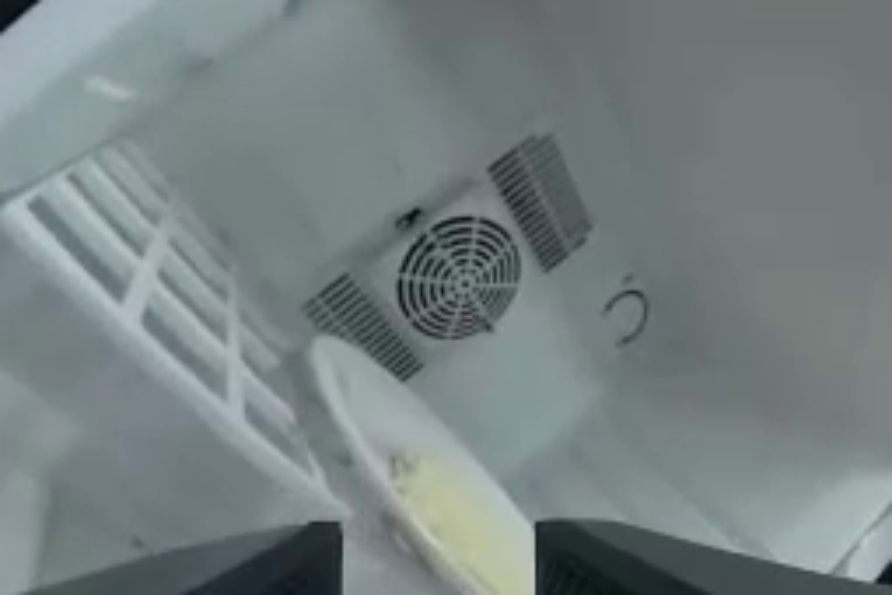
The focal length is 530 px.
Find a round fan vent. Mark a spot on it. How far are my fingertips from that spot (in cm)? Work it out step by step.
Where the fingertips would meet: pixel (470, 504), depth ≈ 11.0 cm
Round fan vent: pixel (463, 267), depth ≈ 32.0 cm
Ahead = object depth - fingertip depth = 32.0 - 11.0 = 21.0 cm
Right of the fingertips ≈ 1.0 cm
Down from the fingertips ≈ -4.9 cm
Distance = √(ahead² + right² + down²) = √(21.0² + 1.0² + (-4.9)²) = 21.6 cm
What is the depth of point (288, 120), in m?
0.26
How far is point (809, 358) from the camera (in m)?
0.28
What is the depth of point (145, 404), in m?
0.28
